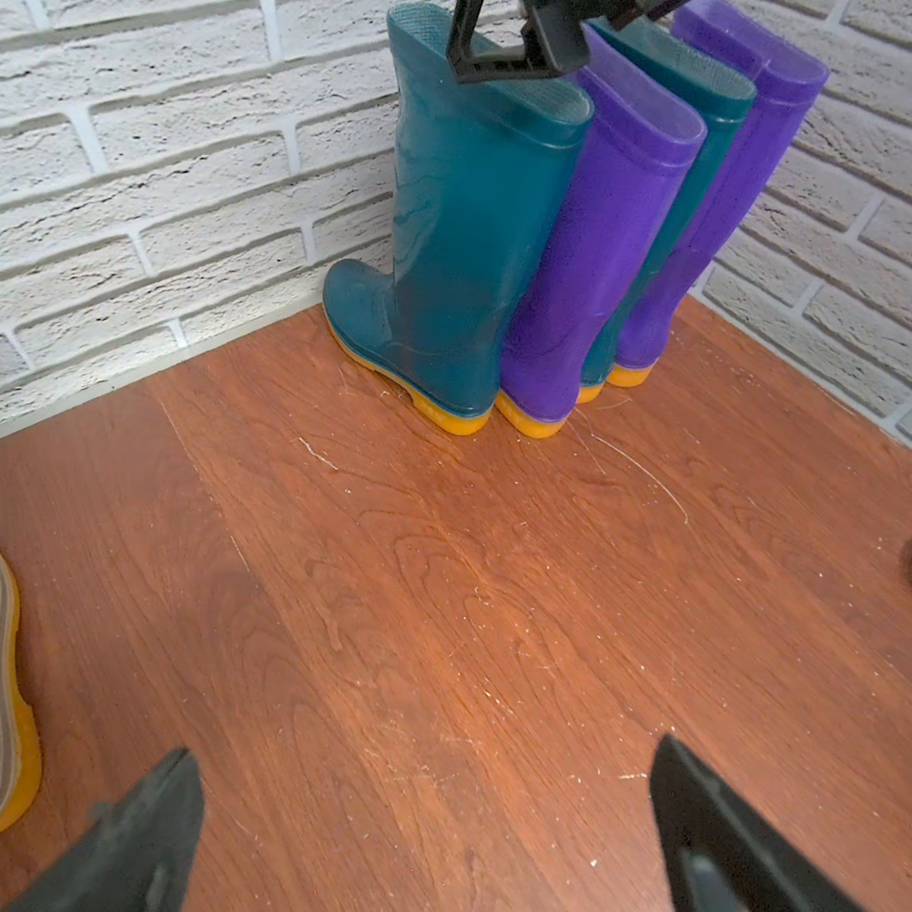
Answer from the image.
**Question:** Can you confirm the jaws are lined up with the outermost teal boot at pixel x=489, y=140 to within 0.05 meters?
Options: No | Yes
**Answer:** No

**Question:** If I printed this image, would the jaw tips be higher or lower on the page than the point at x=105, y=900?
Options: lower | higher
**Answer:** higher

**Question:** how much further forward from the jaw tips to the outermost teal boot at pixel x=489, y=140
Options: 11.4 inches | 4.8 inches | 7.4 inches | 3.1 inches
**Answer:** 11.4 inches

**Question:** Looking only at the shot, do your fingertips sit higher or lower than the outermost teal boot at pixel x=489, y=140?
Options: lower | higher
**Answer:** lower

